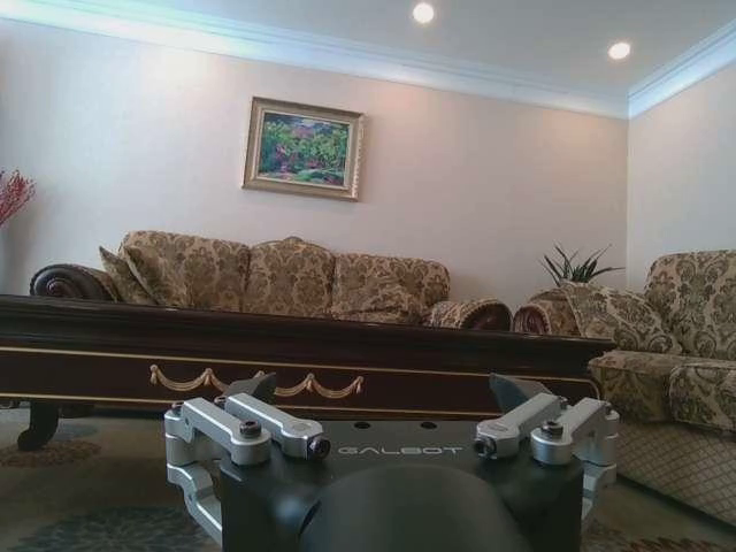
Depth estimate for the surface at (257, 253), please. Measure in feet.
Approximately 9.2ft.

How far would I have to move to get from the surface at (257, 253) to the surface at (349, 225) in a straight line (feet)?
Approximately 2.3ft.

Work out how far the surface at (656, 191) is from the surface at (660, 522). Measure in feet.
Approximately 9.1ft.

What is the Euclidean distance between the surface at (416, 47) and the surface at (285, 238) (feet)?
Approximately 5.5ft.

